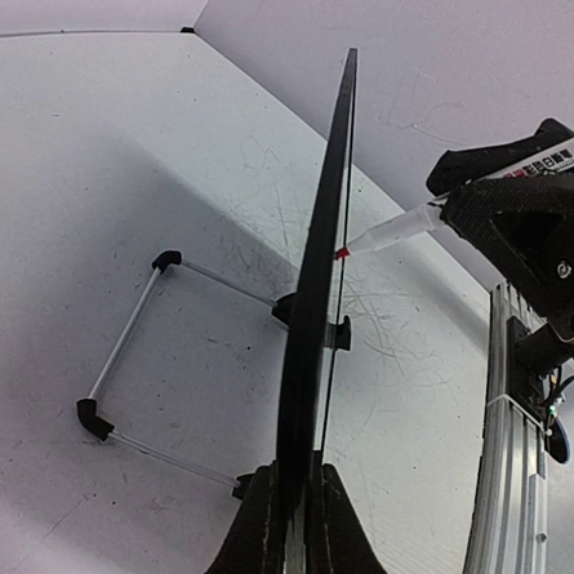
Query: Does the marker near (564, 154) appear somewhere other than right of the photo's centre? Format: JSON
Result: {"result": "no"}
Query: Which half of the photo would a careless crop have to discard to lose the marker near (564, 154), left or right? Format: JSON
Result: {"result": "right"}
